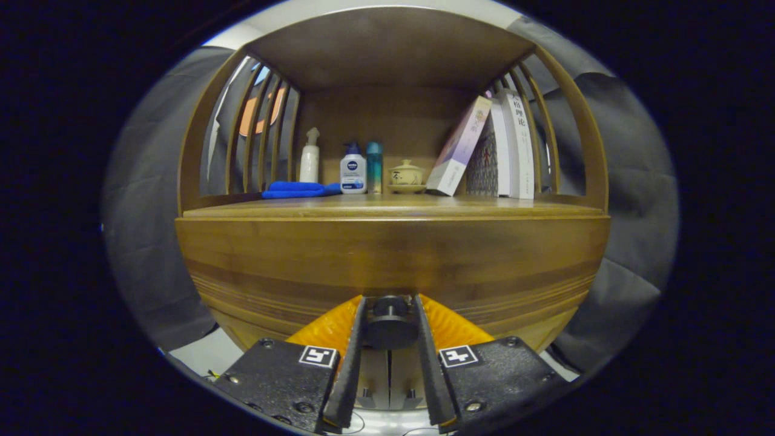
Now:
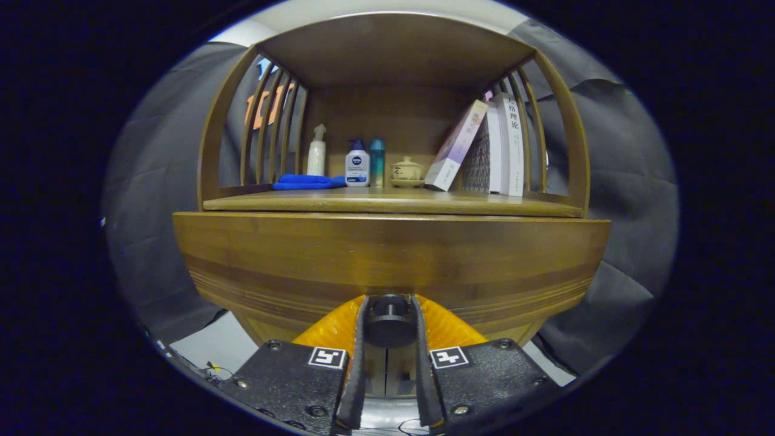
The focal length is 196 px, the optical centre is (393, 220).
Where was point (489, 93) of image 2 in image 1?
[490, 92]
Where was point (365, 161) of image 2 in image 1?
[361, 166]
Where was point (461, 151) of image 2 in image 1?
[466, 151]
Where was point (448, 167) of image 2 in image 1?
[452, 169]
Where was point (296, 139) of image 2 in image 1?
[288, 145]
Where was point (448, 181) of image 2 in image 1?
[453, 184]
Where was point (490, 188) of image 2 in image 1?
[499, 191]
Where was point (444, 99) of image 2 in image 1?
[443, 98]
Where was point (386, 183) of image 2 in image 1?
[385, 189]
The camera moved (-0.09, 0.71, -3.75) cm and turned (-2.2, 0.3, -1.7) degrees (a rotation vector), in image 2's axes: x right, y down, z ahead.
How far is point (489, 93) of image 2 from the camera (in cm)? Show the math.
Same point in image 1: (490, 92)
Lens distortion: too large to triangulate
Estimated depth ≈ 38.6 cm
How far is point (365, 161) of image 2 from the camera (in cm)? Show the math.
Same point in image 1: (361, 166)
Lens distortion: too large to triangulate
Estimated depth ≈ 45.6 cm
